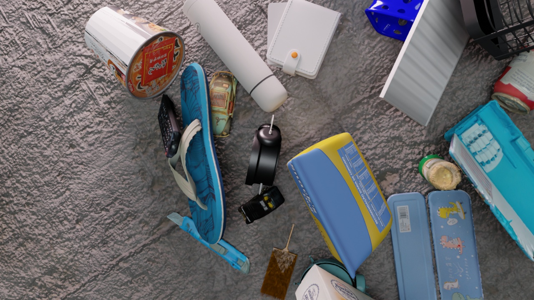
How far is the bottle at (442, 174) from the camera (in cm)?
55.6
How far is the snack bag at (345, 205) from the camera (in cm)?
53.1
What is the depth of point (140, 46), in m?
0.566
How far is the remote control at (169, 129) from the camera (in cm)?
61.0
